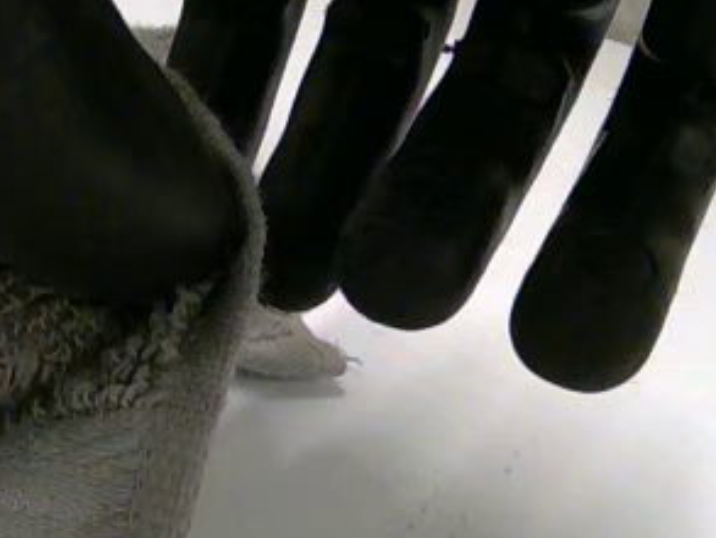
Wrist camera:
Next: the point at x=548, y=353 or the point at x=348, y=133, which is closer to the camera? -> The point at x=548, y=353
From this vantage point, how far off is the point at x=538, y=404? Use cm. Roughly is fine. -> Roughly 22 cm
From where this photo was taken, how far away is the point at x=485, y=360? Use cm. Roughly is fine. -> Roughly 24 cm
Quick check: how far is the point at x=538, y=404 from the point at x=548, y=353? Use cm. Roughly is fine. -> Roughly 11 cm
